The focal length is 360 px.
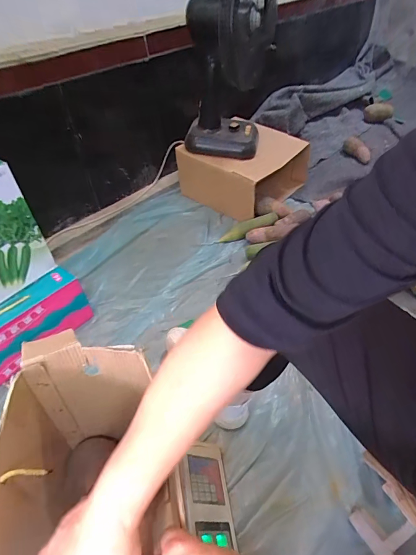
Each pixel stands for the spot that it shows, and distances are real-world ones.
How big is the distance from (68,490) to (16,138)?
941 mm

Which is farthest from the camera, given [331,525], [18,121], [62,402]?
[18,121]

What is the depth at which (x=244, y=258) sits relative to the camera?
1.113 meters

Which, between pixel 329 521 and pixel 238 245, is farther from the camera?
pixel 238 245

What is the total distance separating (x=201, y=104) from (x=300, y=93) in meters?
0.817

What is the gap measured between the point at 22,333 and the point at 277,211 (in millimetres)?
840

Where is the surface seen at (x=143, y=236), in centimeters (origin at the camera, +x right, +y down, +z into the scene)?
(-20.8, -13.4, 120.4)

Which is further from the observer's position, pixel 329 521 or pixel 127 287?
pixel 127 287

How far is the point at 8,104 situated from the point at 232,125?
2.146ft

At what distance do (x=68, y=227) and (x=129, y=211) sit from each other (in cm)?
20.6

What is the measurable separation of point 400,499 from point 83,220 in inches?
44.56

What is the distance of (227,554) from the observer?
0.271 metres

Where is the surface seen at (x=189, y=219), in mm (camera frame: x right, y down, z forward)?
(-62, -202, 1272)

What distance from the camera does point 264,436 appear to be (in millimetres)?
697

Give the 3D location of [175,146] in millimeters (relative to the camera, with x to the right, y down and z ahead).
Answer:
(-115, -475, 1329)

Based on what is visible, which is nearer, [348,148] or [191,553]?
[191,553]

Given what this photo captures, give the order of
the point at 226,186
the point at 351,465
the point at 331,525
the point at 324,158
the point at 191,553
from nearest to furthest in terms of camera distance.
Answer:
the point at 191,553 → the point at 331,525 → the point at 351,465 → the point at 226,186 → the point at 324,158

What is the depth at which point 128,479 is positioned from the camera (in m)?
0.278

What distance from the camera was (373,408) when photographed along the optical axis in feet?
1.330

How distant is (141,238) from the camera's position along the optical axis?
1199 mm

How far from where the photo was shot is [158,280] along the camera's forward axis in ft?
3.504

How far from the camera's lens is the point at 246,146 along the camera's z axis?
1277 millimetres

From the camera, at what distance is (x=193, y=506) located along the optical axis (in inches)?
22.26
